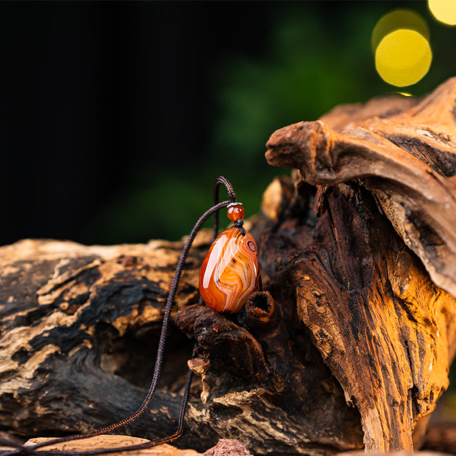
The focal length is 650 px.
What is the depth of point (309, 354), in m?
0.249
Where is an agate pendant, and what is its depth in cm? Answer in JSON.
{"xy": [229, 271], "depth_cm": 24.5}
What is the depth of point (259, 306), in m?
0.241
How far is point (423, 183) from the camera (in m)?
0.227
